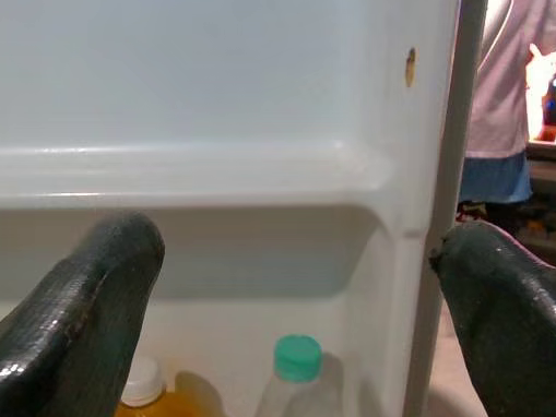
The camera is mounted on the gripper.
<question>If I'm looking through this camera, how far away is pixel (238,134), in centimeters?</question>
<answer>22.9 centimeters</answer>
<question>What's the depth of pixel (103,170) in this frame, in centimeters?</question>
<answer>22.0 centimeters</answer>
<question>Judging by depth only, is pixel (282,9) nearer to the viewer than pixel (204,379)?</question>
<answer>Yes</answer>
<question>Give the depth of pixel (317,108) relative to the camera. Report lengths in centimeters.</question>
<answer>22.7 centimeters</answer>
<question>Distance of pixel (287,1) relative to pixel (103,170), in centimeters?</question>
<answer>12.1 centimeters</answer>
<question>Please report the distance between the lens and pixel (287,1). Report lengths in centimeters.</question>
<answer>20.5 centimeters</answer>
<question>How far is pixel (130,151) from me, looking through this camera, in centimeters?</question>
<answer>22.9 centimeters</answer>
